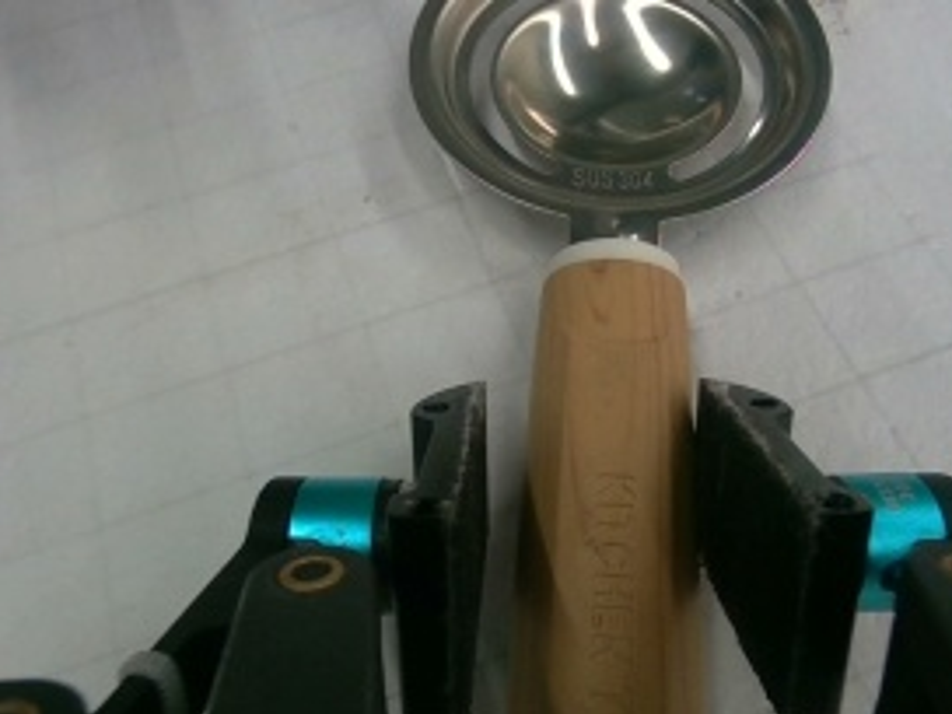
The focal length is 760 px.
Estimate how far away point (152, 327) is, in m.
0.13
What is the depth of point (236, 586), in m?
0.07
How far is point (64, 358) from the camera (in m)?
0.13
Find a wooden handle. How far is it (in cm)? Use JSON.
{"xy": [610, 673], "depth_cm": 7.5}
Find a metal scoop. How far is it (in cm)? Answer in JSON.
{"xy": [624, 110], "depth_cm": 13.4}
